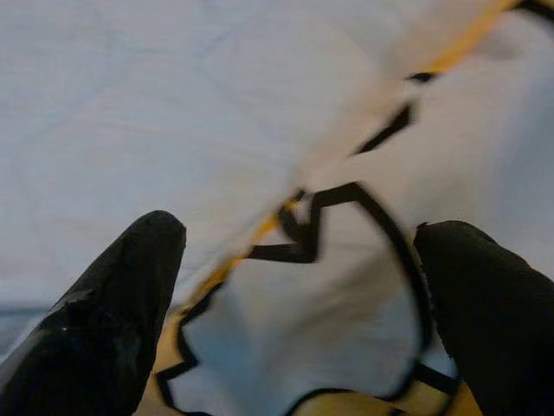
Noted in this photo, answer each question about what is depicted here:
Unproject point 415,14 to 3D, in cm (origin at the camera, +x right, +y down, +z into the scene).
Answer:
(6.8, -9.3, 17.0)

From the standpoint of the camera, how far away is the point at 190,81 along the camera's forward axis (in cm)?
18.1

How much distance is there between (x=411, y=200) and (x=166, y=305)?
0.08 metres

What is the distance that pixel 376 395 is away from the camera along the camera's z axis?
12.1 cm

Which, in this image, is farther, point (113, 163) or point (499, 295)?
point (113, 163)

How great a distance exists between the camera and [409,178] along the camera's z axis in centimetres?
11.9

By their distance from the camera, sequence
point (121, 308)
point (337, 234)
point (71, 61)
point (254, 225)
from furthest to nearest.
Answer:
point (71, 61) → point (254, 225) → point (337, 234) → point (121, 308)

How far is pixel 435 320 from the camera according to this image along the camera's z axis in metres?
0.09

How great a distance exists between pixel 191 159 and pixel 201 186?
1.5 cm

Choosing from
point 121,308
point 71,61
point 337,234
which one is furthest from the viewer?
point 71,61

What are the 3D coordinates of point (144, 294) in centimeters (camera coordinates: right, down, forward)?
(-2.7, 1.8, 7.3)

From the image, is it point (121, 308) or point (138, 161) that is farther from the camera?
point (138, 161)

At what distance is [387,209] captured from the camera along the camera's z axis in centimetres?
11.8

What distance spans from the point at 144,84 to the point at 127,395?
15.7 cm

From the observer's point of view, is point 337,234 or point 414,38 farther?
point 414,38

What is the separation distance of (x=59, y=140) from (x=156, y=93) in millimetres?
52

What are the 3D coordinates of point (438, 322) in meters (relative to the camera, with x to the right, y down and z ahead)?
(0.042, 0.030, 0.091)

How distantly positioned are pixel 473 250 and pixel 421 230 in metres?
0.02

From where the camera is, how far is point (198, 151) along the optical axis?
0.540 feet

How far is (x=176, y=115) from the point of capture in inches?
6.82

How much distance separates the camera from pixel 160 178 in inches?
6.29

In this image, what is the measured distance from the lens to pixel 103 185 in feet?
0.52

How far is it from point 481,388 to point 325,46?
159mm
